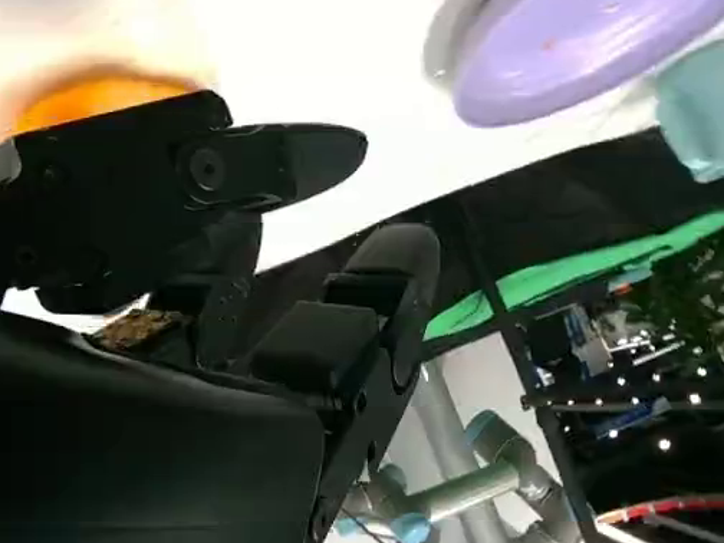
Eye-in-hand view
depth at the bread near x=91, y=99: 22.7 centimetres
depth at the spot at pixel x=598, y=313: 493.3 centimetres
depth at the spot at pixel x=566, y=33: 34.5 centimetres
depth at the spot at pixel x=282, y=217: 48.4 centimetres
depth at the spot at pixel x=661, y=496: 471.6 centimetres
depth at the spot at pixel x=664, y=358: 469.9 centimetres
